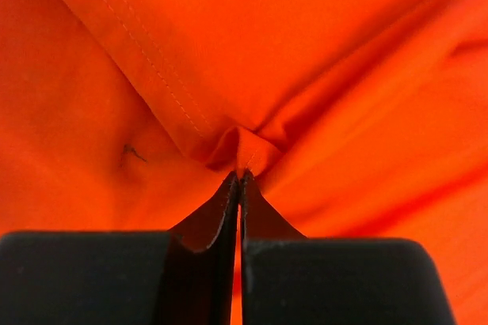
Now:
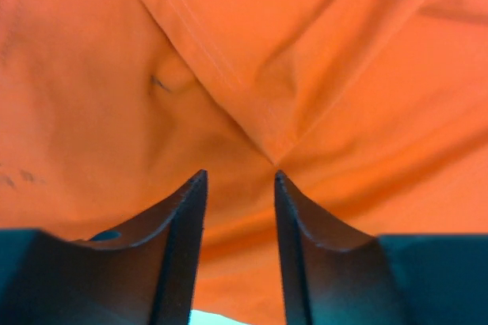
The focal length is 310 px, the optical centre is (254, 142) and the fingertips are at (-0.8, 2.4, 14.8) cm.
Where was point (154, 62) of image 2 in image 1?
[128, 132]
